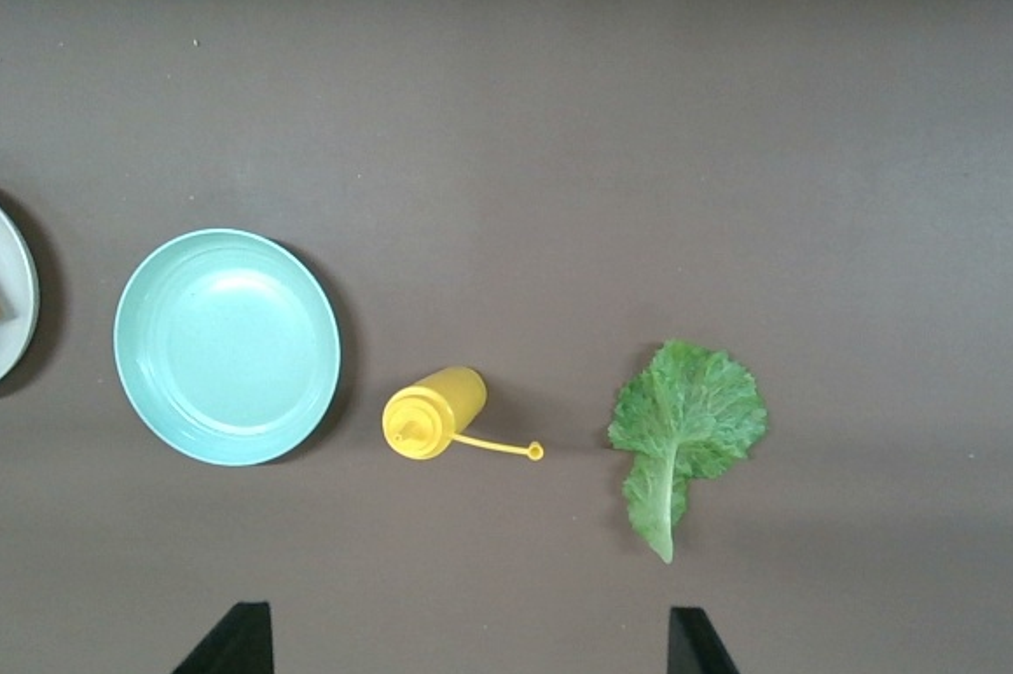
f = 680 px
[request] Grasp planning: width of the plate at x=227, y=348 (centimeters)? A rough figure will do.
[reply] Something like 20 cm.
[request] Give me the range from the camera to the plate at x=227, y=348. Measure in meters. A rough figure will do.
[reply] It's about 0.58 m away.
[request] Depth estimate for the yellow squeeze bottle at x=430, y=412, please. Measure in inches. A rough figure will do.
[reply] Close to 17 in.
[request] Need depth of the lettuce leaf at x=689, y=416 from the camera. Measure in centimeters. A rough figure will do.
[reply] Close to 54 cm.
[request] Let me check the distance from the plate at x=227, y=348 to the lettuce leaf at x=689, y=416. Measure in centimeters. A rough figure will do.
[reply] ~39 cm
